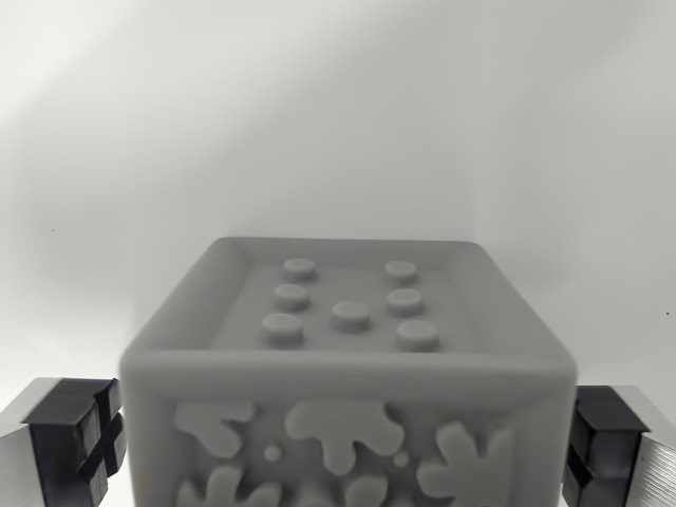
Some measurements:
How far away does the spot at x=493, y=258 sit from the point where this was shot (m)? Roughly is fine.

The depth is 0.11 m.

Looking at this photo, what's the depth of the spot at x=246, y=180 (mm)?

109 mm or so.

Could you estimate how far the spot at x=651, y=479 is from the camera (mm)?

Approximately 86 mm.

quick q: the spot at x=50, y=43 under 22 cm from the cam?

yes

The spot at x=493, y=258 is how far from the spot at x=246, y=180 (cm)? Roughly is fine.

Around 5 cm.

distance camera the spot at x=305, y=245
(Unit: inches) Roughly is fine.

That's 4 in.

